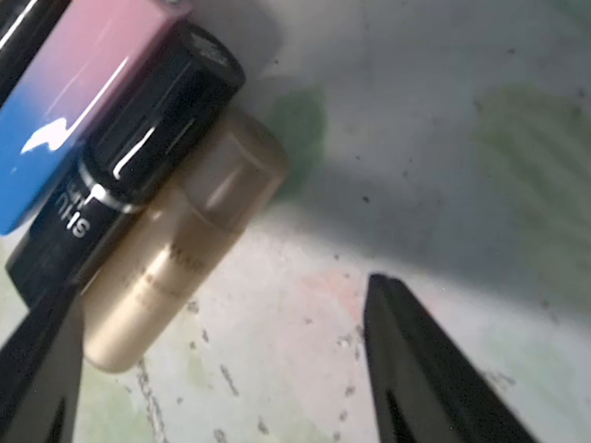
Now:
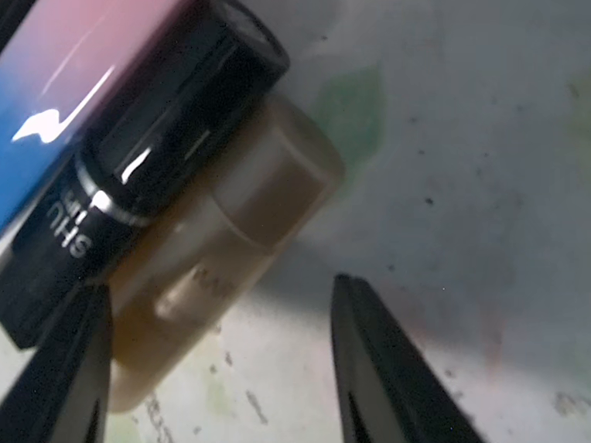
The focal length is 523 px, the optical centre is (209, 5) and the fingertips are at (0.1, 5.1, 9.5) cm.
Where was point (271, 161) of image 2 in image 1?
[228, 162]
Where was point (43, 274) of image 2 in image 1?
[54, 251]
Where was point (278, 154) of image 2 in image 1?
[233, 155]
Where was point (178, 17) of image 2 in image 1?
[156, 46]
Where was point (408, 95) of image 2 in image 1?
[345, 108]
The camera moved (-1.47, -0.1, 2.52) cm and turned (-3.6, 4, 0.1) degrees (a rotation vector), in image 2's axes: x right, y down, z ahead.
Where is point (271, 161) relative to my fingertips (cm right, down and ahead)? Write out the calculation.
Same point in image 1: (228, 162)
Lens distortion: small
With the camera's turn undone = (228, 162) rotated by (3.6, -4, -0.1) degrees = (192, 127)
Parallax in x = 192 − 271 = -79 px
Pixels from centre = 192 − 209 = -17 px
Depth = (focal length × move right − pixels from centre × move ahead) / parallax = (523 × (-1.47) − (-17) × 2.52) / (-79) = (-768.81 − (-42.84)) / (-79) = -725.97 / (-79) = 9.2 cm
Right of the camera = (x − centre x) × depth / focal length = (271 − 209) × 9.2 / 523 = 1.1 cm
Down from the camera = (y − centre y) × depth / focal length = (161 − 5) × 9.2 / 523 = 2.7 cm
From the fingertips = (right, down, depth) − fingertips = (1.1, 2.7, 9.2) − (0.1, 5.1, 9.5) = (1.0, -2.4, -0.3) cm
Between the fingers? no
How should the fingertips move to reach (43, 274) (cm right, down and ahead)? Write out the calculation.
Same point in image 1: (54, 251)
Lens distortion: small
With the camera's turn undone = (54, 251) rotated by (3.6, -4, -0.1) degrees = (19, 217)
Parallax in y = 217 − 274 = -57 px
Pixels from centre = 217 − 5 = 212 px
Depth = (focal length × move down − pixels from centre × move ahead) / parallax = (523 × (-0.1) − 212 × 2.52) / (-57) = (-52.3 − 534.24) / (-57) = -586.54 / (-57) = 10.3 cm
Right of the camera ≈ -3.3 cm
Down from the camera ≈ 4.9 cm
From the fingertips = (right, down, depth) − fingertips = (-3.3, 4.9, 10.3) − (0.1, 5.1, 9.5) = (-3.4, -0.2, 0.8) cm
Between the fingers? maybe
